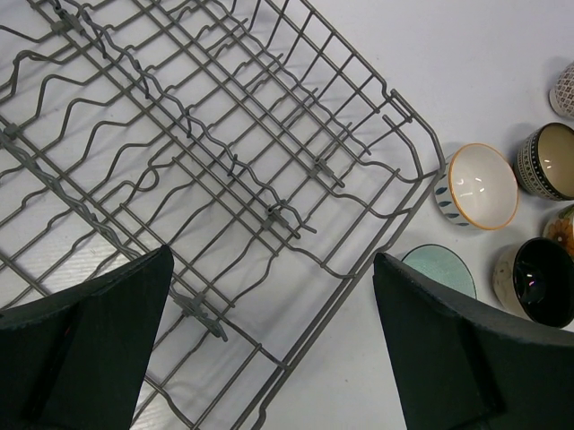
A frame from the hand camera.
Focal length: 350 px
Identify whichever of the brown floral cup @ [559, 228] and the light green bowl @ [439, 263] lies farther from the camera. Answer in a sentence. For the brown floral cup @ [559, 228] versus the light green bowl @ [439, 263], the deeper object is the brown floral cup.
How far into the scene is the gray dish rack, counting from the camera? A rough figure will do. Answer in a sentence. The image puts the gray dish rack at a depth of 40 cm.
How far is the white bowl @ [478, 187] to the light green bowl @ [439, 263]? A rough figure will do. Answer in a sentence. The straight-line distance between the white bowl @ [478, 187] and the light green bowl @ [439, 263] is 15 cm.
